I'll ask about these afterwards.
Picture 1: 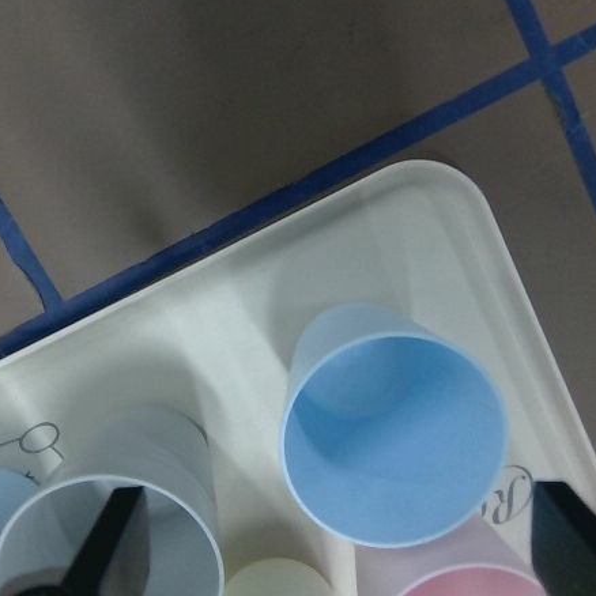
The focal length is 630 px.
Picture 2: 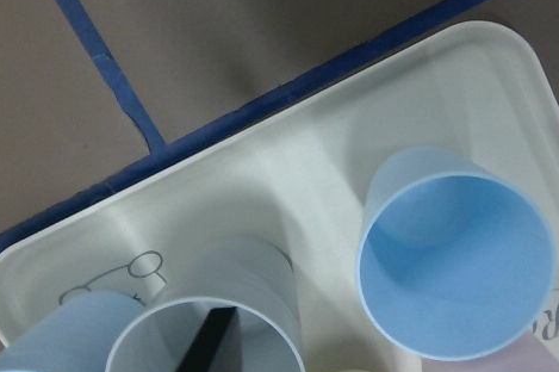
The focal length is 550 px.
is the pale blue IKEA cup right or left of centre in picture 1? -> right
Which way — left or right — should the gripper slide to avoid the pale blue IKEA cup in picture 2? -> left
